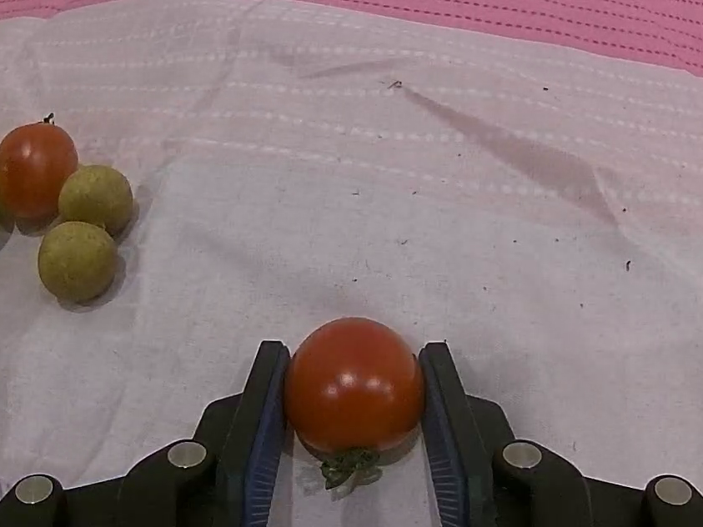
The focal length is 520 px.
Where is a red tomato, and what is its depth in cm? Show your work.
Position in the image: (353, 388)
Endpoints: (284, 393), (423, 377)
Apparent size = sqrt((423 - 284)^2 + (393 - 377)^2) = 140 px
True size ≈ 2.9 cm
Distance = focal length * true size / apparent size = 520 * 2.9 / 140 = 10.8 cm
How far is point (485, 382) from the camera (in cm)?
12.2
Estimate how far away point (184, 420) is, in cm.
11.3
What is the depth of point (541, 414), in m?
0.115
